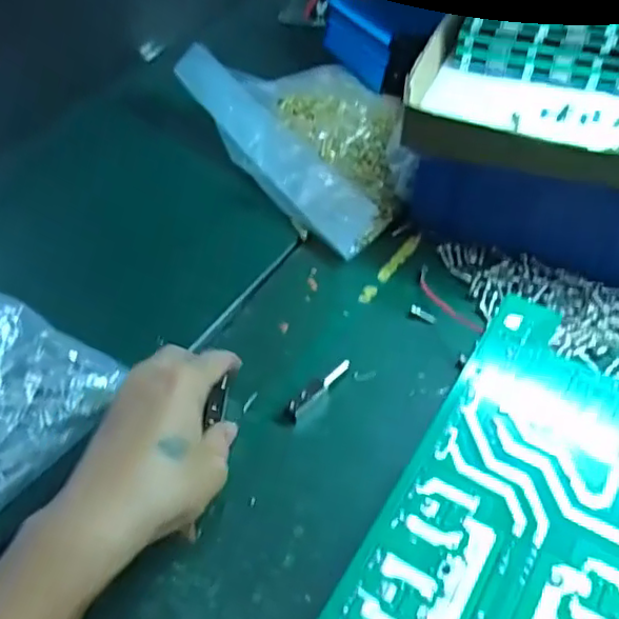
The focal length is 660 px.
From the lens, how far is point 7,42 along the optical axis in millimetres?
1416

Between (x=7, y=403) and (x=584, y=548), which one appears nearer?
(x=584, y=548)

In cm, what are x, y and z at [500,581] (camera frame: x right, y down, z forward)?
(8.7, 12.4, 29.9)

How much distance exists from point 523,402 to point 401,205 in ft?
0.678

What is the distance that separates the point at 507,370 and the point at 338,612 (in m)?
0.161

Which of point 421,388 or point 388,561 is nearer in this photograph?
point 388,561

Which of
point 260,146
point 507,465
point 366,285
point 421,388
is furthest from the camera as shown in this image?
point 260,146

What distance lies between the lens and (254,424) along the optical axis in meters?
0.408

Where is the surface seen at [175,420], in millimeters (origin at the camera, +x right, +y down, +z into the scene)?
(-66, 54, 321)

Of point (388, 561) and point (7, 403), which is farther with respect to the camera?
point (7, 403)

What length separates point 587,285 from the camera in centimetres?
46.1

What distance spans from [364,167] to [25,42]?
47.67 inches

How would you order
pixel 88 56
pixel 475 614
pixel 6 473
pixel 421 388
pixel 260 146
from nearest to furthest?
pixel 475 614
pixel 6 473
pixel 421 388
pixel 260 146
pixel 88 56

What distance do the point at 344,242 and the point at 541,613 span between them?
0.892 ft

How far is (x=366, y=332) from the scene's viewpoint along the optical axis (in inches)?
17.75

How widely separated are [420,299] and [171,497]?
0.234m

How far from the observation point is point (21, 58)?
1.430 m

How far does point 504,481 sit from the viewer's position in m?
0.329

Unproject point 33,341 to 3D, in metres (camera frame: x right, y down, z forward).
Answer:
(-0.170, 0.020, 0.404)

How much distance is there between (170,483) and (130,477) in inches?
0.73

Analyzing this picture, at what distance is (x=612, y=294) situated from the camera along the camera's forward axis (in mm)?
457

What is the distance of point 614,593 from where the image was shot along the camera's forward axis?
0.960ft

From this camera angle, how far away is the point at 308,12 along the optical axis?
0.728 meters
